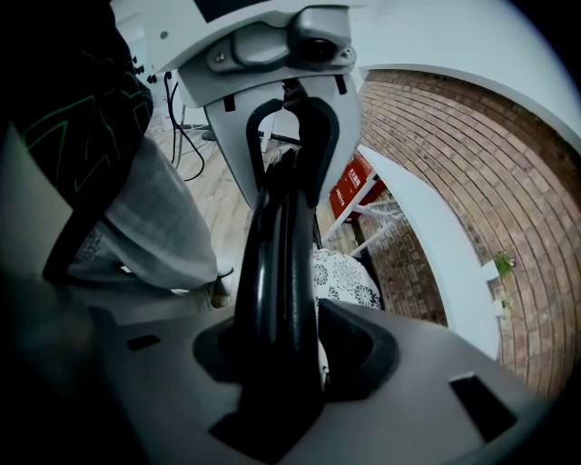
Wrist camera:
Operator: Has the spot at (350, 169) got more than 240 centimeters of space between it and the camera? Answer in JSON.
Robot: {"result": false}
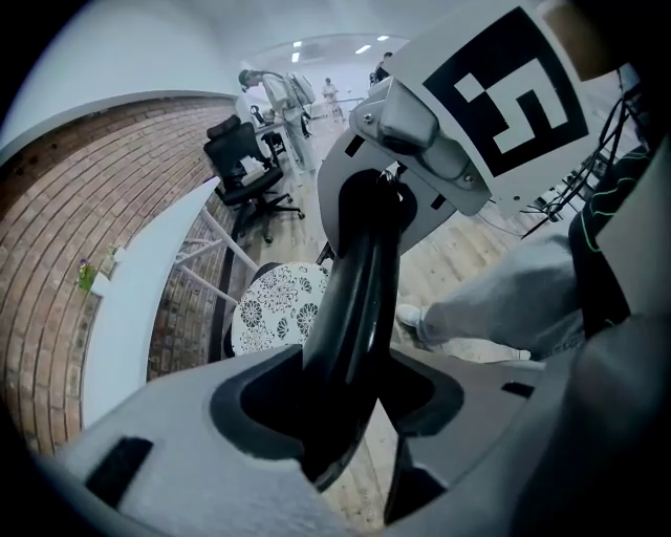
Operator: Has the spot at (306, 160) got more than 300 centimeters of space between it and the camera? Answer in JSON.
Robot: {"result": false}
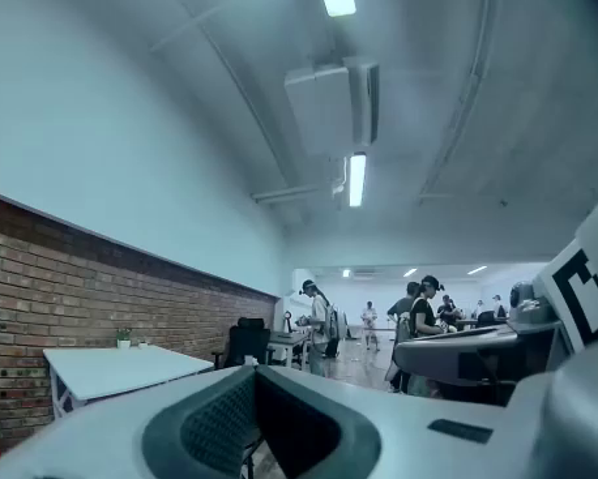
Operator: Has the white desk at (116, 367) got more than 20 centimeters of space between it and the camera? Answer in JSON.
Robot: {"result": true}
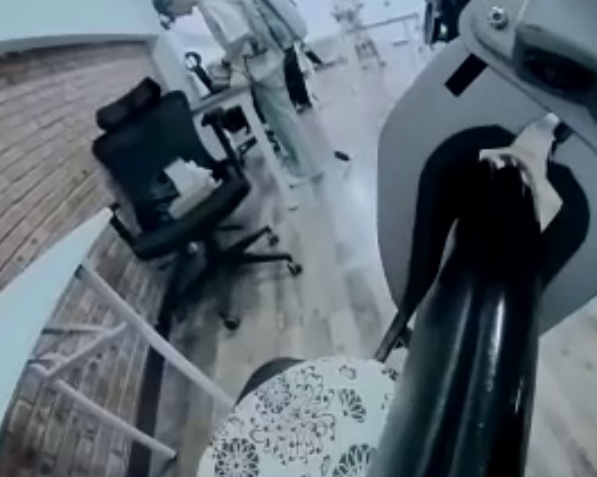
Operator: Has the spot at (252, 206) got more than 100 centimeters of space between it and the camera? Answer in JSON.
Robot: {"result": true}
